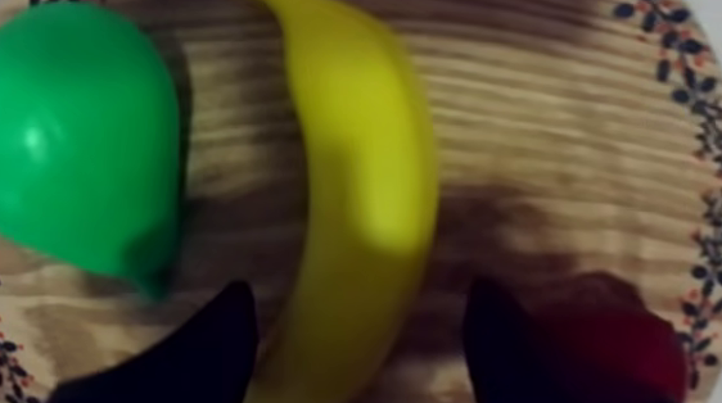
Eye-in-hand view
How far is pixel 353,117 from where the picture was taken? 4.5in
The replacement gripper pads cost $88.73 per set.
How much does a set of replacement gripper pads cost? A set of replacement gripper pads costs $88.73.
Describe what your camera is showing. A slightly blurry close view looks past two dark gripper fingers at brightly coloured objects lying on a wood-grain surface with a decorative border.
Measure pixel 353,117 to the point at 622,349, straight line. 3.7in
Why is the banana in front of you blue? It isn't blue; it's yellow.
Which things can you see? I can see a banana, a shiny green object, a dark red object, and my two dark gripper fingers over a wood-patterned surface with a leafy border.
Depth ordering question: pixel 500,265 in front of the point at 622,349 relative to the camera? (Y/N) N
